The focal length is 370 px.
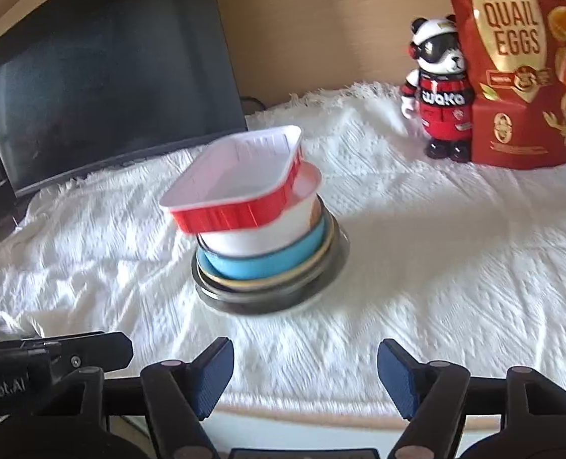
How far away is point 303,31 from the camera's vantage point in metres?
0.635

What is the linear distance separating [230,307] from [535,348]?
0.309 meters

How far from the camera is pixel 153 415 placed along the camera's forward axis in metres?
0.067

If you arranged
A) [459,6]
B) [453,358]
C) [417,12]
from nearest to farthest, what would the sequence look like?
1. [453,358]
2. [459,6]
3. [417,12]

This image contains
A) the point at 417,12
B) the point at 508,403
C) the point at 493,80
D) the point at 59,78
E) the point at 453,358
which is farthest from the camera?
the point at 59,78

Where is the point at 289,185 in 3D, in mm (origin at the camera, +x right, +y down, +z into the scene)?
(6, -38, 324)

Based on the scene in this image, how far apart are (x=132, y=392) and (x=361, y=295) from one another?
34.4 cm

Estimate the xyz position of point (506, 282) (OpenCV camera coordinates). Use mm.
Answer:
(244, 55, 355)

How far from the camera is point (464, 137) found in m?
0.545

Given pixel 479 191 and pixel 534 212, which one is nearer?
pixel 534 212

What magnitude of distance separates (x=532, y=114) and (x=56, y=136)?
3.114ft

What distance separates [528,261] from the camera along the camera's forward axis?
0.369 m

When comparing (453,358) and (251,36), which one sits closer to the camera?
(453,358)

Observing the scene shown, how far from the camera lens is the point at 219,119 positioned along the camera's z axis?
642 millimetres

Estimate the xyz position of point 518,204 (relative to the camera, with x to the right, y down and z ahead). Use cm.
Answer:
(33.3, -4.2, 45.6)

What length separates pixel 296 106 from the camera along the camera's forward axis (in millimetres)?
681

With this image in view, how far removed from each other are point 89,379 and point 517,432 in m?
0.094

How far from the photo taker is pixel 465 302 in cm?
35.3

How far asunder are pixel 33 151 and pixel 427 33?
0.896 metres

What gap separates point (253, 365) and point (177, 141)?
0.481m

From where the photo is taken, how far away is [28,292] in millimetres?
570

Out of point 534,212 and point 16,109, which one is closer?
point 534,212

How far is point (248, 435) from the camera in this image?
317 mm
